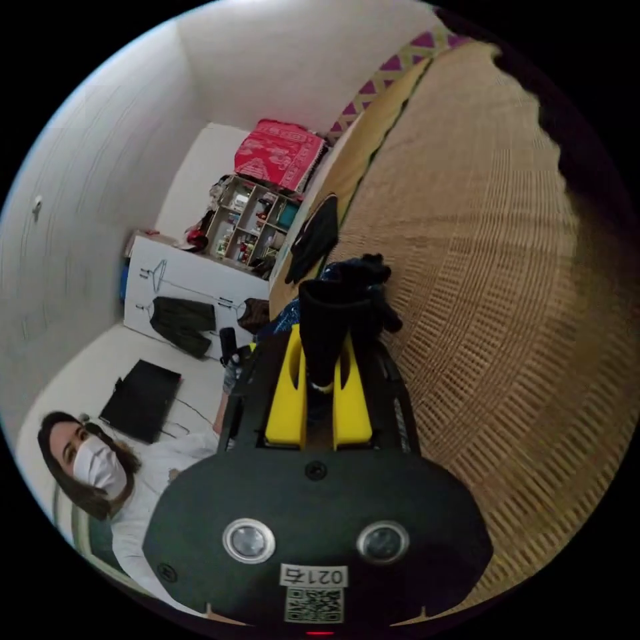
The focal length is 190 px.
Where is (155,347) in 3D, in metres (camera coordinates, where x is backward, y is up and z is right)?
(-2.019, -0.318, -2.329)

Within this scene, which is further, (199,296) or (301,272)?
(199,296)

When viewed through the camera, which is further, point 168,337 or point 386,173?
point 168,337

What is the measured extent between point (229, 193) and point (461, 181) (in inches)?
115.66

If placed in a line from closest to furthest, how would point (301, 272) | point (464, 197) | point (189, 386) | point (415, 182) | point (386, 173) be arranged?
point (464, 197), point (415, 182), point (386, 173), point (301, 272), point (189, 386)

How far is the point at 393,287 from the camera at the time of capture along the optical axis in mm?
252

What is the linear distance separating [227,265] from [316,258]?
1.971 metres

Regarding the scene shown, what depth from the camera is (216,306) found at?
2.239 m

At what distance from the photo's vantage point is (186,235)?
2.076 meters

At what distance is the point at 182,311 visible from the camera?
2.080m

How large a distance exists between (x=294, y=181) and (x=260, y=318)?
1.842m

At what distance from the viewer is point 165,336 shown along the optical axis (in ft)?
6.926

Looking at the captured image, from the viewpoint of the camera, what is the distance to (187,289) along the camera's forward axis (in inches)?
79.97

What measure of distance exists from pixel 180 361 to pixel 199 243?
1.609 meters

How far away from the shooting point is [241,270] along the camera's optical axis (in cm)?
221.2

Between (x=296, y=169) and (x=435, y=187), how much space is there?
247.5 centimetres

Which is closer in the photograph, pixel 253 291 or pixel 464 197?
pixel 464 197

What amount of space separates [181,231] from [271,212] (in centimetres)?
145.3

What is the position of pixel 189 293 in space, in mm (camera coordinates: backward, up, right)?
(-2055, 409, -1696)

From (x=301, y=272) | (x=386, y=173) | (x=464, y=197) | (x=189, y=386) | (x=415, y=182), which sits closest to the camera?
(x=464, y=197)

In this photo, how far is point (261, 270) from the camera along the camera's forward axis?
223.9 cm

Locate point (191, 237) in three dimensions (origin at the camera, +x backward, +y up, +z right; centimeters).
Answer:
(-202.0, 117.8, -173.9)

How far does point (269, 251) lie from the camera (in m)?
2.552
